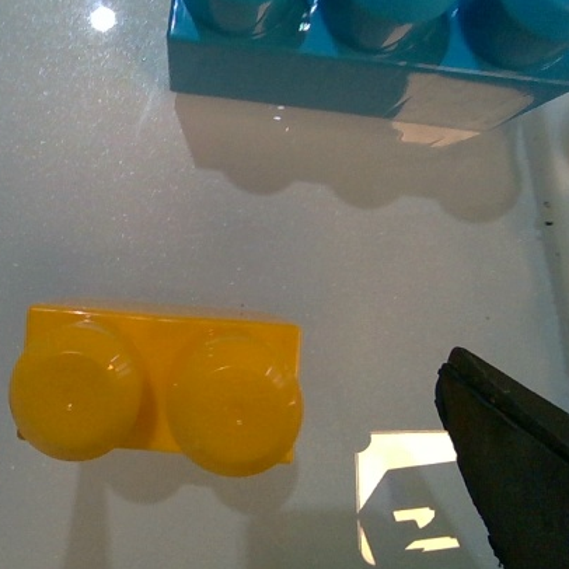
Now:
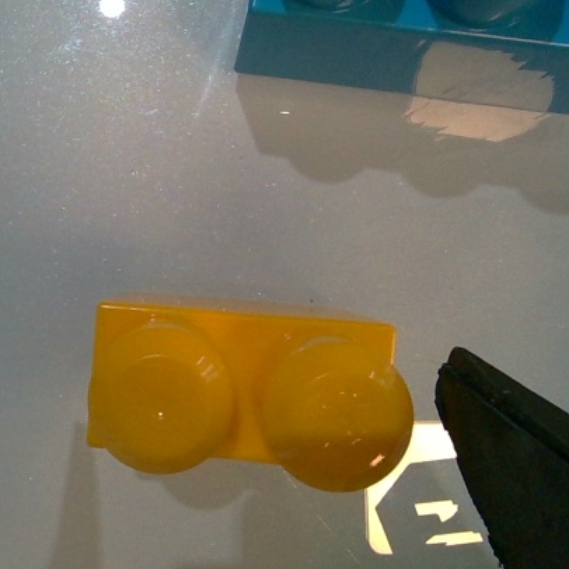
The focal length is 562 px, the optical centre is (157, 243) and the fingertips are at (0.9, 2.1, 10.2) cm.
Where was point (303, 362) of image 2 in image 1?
[204, 359]
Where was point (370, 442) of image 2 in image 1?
[261, 430]
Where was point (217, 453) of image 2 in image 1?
[128, 444]
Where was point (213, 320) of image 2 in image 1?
[133, 321]
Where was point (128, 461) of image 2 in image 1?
[44, 450]
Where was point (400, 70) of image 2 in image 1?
[315, 91]
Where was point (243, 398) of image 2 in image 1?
[158, 395]
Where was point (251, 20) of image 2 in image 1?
[172, 46]
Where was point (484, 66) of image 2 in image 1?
[388, 88]
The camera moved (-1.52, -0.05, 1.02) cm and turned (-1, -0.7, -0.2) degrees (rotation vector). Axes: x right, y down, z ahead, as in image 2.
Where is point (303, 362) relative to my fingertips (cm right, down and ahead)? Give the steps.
In image 1: (204, 359)
Lens distortion: small
With the camera's turn undone = (204, 359) rotated by (1, 0.7, 0.2) degrees = (210, 349)
Parallax in x = 210 - 303 = -93 px
Pixels from centre = 210 - 157 = 53 px
Depth = (focal length * move right - pixels from centre * move ahead) / parallax = (562 * (-1.52) - 53 * 1.02) / (-93) = (-854.24 - 54.06) / (-93) = -908.3 / (-93) = 9.8 cm
Right of the camera = (x - centre x) * depth / focal length = (303 - 157) * 9.8 / 562 = 2.5 cm
Down from the camera = (y - centre y) * depth / focal length = (362 - 243) * 9.8 / 562 = 2.1 cm
Offset = (right, down, depth) - fingertips = (2.5, 2.1, 9.8) - (0.9, 2.1, 10.2) = (1.6, 0.0, -0.4) cm
Between the fingers? yes
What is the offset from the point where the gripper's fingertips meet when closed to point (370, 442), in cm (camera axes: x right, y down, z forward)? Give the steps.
In image 1: (261, 430)
Lens distortion: small
With the camera's turn undone = (261, 430) rotated by (1, 0.7, 0.2) degrees = (267, 420)
Parallax in x = 267 - 370 = -103 px
Pixels from centre = 267 - 157 = 110 px
Depth = (focal length * move right - pixels from centre * move ahead) / parallax = (562 * (-1.52) - 110 * 1.02) / (-103) = (-854.24 - 112.2) / (-103) = -966.44 / (-103) = 9.4 cm
Right of the camera = (x - centre x) * depth / focal length = (370 - 157) * 9.4 / 562 = 3.6 cm
Down from the camera = (y - centre y) * depth / focal length = (442 - 243) * 9.4 / 562 = 3.3 cm
Offset = (right, down, depth) - fingertips = (3.6, 3.3, 9.4) - (0.9, 2.1, 10.2) = (2.7, 1.2, -0.8) cm
Between the fingers? maybe
